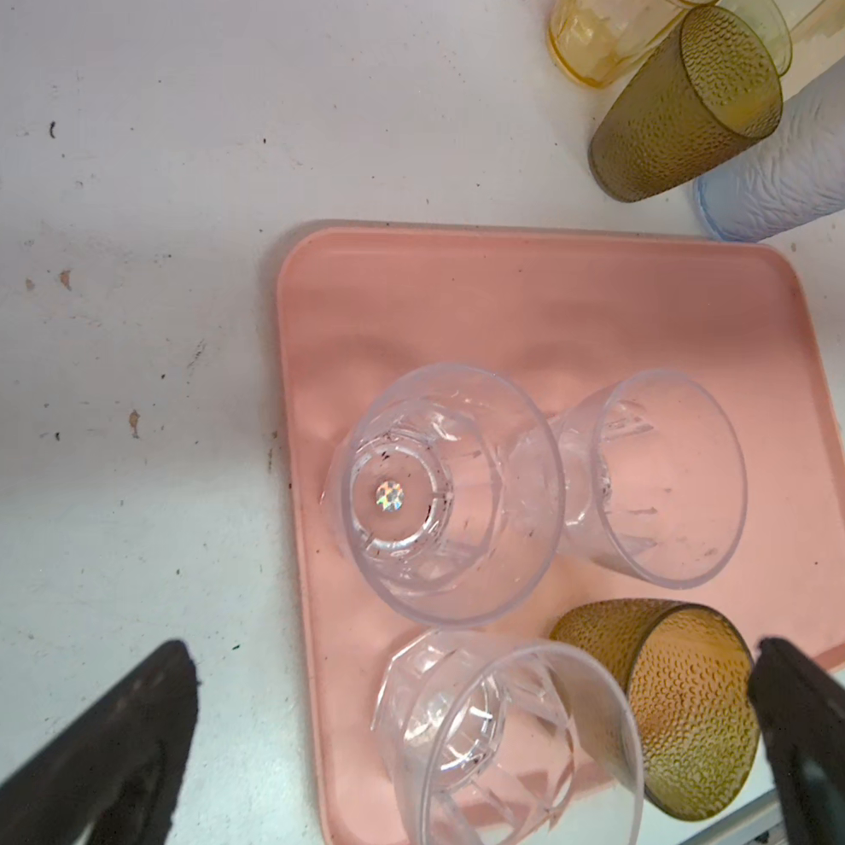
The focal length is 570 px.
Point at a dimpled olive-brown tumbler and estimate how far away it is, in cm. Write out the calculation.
Pixel: (699, 106)
Edge pixels: (637, 72), (731, 156)
Span in pixels = √((731 - 637)² + (156 - 72)²) = 126 px
True span ≈ 7.0 cm
Depth = focal length · true span / span in pixels = 570 · 7.0 / 126 = 31.7 cm
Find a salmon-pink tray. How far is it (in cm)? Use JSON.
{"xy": [562, 311], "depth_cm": 34.2}
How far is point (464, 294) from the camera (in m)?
0.316
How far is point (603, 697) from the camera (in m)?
0.204
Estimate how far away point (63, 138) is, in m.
0.250
